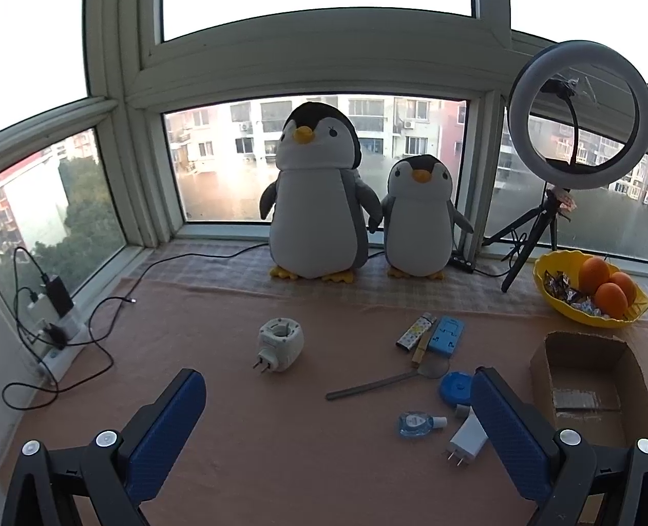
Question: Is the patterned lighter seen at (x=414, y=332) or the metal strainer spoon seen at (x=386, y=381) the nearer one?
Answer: the metal strainer spoon

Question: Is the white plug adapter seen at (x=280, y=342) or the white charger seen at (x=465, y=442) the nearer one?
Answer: the white charger

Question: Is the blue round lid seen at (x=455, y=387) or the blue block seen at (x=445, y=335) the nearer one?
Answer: the blue round lid

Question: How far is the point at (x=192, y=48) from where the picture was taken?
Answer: approx. 17.9 in

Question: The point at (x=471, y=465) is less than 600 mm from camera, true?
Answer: yep

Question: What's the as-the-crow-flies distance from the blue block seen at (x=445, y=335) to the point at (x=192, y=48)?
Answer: approx. 26.0 in

